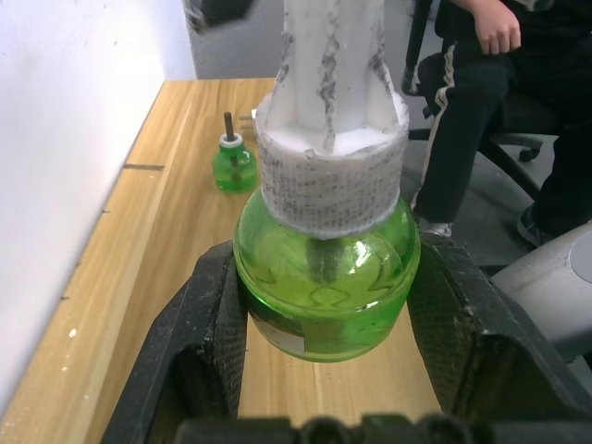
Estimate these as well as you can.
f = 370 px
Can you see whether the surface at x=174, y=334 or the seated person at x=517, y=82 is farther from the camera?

The seated person at x=517, y=82.

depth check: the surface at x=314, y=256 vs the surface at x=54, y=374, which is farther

The surface at x=54, y=374.

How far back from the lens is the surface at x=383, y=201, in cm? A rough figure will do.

6 cm.

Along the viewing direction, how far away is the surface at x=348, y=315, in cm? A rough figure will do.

7 cm.

